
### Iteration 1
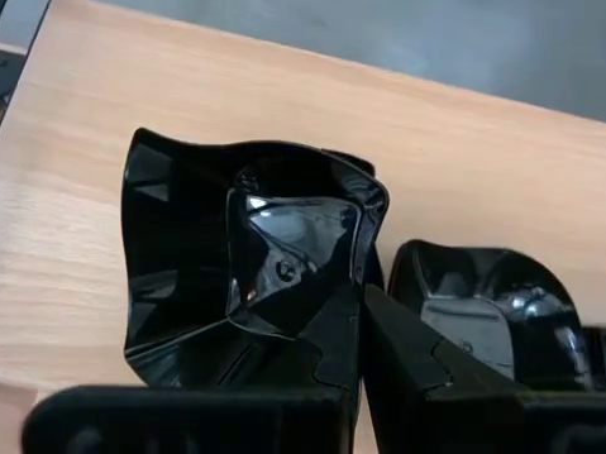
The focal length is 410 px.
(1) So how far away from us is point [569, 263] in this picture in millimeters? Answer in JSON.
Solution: {"answer_mm": 210}
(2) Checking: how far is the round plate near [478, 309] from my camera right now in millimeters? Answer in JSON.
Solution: {"answer_mm": 176}

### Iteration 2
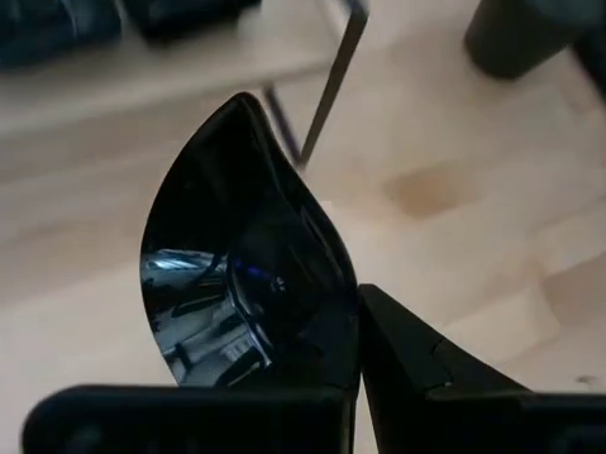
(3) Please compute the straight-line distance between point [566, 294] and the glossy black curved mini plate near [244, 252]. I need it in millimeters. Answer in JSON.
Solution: {"answer_mm": 391}
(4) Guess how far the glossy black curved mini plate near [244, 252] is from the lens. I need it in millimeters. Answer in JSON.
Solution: {"answer_mm": 113}

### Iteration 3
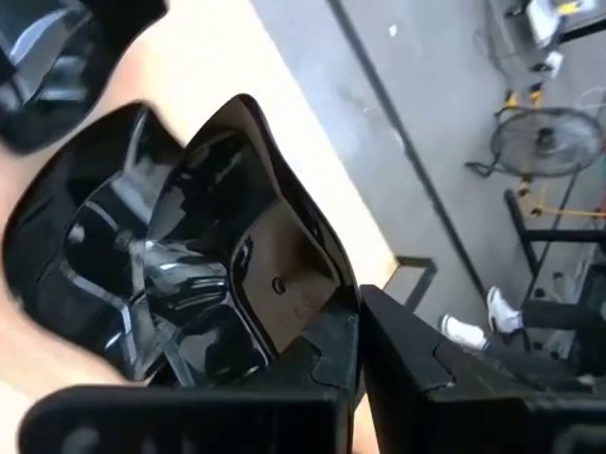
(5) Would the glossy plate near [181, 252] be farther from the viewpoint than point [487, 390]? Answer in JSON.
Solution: {"answer": true}
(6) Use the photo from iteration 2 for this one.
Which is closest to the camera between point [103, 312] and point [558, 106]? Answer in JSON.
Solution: {"answer": "point [103, 312]"}
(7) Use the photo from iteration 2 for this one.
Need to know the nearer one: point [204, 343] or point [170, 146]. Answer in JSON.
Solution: {"answer": "point [204, 343]"}
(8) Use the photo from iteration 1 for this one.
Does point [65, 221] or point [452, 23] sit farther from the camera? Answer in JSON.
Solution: {"answer": "point [452, 23]"}
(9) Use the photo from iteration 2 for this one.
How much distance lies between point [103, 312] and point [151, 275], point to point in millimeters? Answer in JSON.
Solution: {"answer_mm": 214}
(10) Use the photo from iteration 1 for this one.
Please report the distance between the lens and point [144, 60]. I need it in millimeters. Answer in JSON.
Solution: {"answer_mm": 216}
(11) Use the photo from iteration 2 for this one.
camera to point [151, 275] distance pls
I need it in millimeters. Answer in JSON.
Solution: {"answer_mm": 125}
